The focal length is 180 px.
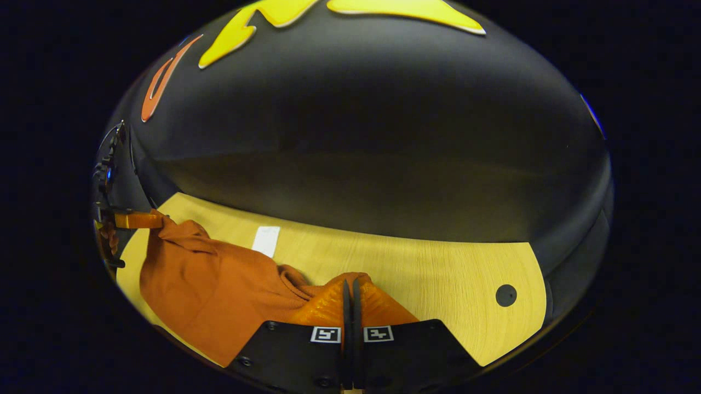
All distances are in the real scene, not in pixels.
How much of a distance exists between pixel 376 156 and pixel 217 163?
10.33 inches

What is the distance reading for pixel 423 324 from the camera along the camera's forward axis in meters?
0.063

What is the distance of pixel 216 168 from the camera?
0.787ft

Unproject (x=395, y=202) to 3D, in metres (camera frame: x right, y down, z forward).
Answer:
(0.060, 0.002, 0.233)

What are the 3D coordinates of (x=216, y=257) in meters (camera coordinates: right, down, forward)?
(-0.227, 0.107, 0.216)

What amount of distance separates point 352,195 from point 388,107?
136 mm

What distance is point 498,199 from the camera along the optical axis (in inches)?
7.42

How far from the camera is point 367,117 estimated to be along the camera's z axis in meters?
0.152

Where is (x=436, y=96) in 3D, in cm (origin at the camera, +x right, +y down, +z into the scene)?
(7.8, -10.9, 11.9)

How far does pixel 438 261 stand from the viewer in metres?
0.240

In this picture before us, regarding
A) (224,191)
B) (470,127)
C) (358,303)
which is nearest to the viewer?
(358,303)

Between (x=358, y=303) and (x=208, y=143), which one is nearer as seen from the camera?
(x=358, y=303)

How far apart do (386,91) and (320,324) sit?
8.09 inches

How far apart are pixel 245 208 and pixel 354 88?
0.326 metres

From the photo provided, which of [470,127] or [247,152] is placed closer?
[470,127]

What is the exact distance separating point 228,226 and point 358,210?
27.3cm

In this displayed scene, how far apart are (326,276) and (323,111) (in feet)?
0.768

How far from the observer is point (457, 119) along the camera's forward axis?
13.1 cm

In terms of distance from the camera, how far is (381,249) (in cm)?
26.7

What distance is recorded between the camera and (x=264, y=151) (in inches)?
7.98

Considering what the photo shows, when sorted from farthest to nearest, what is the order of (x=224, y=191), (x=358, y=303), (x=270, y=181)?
1. (x=224, y=191)
2. (x=270, y=181)
3. (x=358, y=303)

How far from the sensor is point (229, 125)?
173 mm

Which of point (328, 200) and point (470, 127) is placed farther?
point (328, 200)
